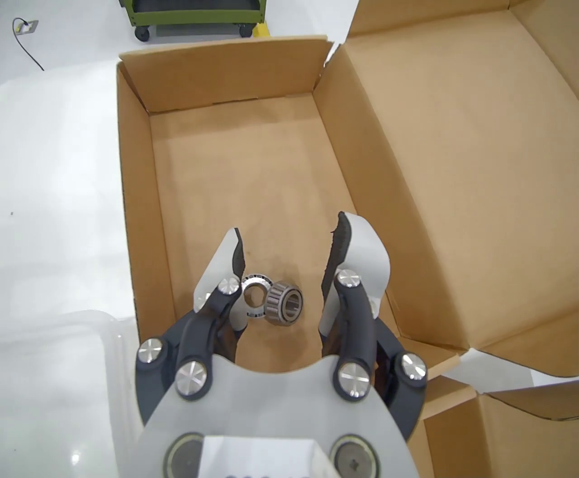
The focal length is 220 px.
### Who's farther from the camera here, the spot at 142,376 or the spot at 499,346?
the spot at 499,346

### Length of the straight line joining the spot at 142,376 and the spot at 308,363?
15.7 centimetres

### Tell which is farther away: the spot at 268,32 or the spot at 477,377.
the spot at 268,32

